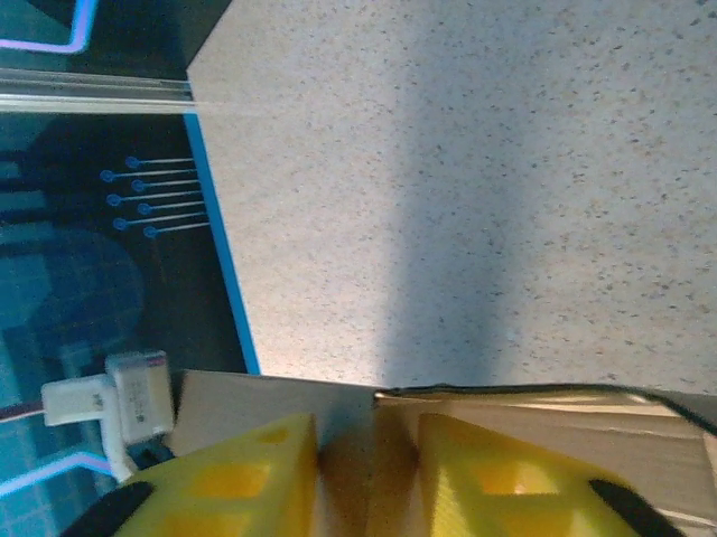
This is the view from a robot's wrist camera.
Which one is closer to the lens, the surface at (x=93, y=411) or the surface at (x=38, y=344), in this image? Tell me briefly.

The surface at (x=93, y=411) is the nearer one.

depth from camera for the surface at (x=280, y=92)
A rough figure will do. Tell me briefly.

Approximately 0.49 metres.

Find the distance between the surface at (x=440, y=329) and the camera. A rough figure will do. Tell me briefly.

0.38 metres.

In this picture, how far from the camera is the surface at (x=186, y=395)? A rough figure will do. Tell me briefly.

0.21 metres or so.

